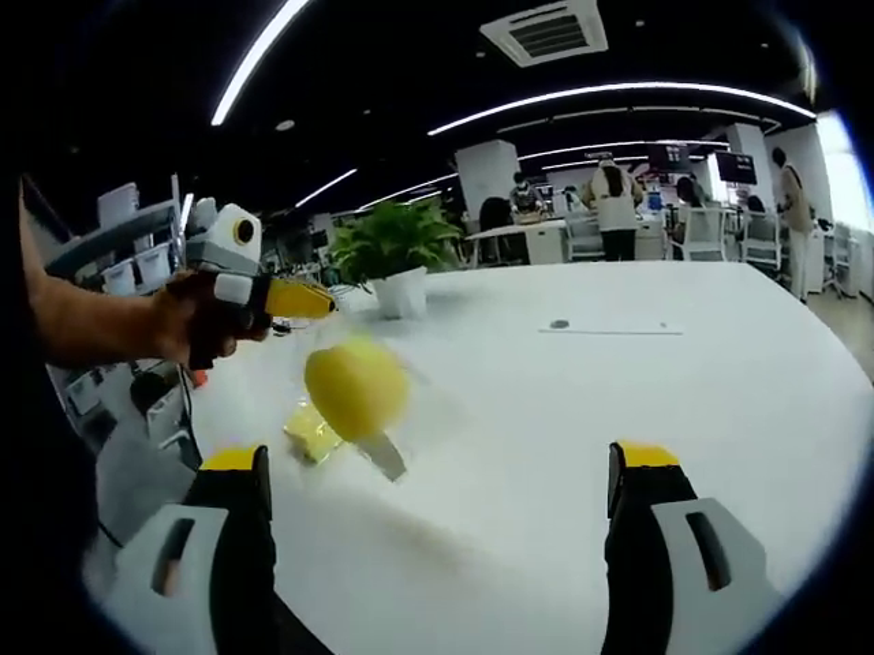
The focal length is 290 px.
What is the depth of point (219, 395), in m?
0.57
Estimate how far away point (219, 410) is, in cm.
49.5
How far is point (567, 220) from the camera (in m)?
2.85
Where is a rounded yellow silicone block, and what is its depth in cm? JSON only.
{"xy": [357, 381], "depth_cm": 18.1}
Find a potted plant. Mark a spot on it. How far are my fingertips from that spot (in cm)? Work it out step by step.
Where the fingertips would meet: at (463, 439), depth ≈ 12.8 cm
Potted plant: at (387, 249), depth ≈ 70.9 cm
Ahead = object depth - fingertip depth = 70.9 - 12.8 = 58.1 cm
Right of the fingertips ≈ -14.4 cm
Down from the fingertips ≈ -24.1 cm
Distance = sqrt(ahead^2 + right^2 + down^2) = sqrt(58.1^2 + (-14.4)^2 + (-24.1)^2) = 64.5 cm
